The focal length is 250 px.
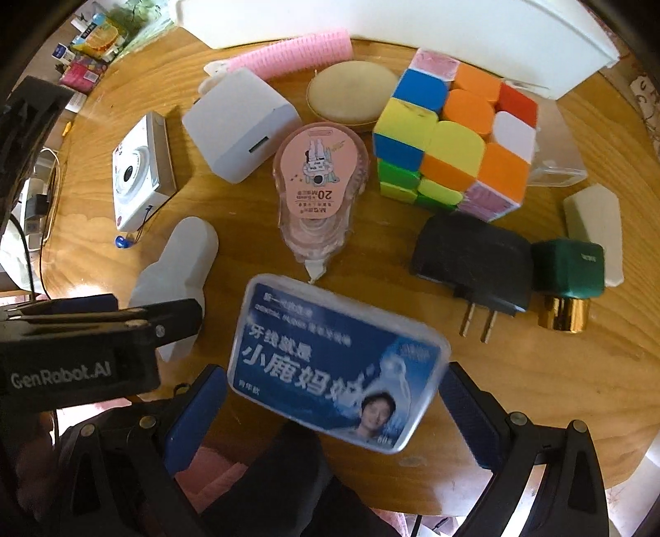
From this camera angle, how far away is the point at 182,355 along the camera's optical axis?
132 mm

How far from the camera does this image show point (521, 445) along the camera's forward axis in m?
0.048

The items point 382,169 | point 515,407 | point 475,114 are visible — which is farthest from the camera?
point 515,407

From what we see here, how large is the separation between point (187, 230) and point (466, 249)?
0.141m

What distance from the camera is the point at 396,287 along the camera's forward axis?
121 millimetres

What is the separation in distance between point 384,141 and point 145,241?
0.568ft

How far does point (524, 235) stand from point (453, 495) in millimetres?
175

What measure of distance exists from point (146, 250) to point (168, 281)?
55 millimetres

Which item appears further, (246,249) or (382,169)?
(246,249)

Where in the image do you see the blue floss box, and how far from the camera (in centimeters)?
[330,364], 9.4 centimeters

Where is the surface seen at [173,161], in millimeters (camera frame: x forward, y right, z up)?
(141, -117, 95)

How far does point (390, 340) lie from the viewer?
0.090 metres

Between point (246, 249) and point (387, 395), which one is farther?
point (246, 249)

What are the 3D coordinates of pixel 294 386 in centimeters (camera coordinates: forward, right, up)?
(9.8, -1.6, -3.8)

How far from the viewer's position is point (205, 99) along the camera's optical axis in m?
0.102

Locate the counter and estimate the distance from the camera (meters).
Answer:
(536, 371), 0.110 meters

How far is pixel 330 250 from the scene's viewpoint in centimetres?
11.3

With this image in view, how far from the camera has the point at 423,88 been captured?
2.50 inches

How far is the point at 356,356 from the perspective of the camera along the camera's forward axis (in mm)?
93
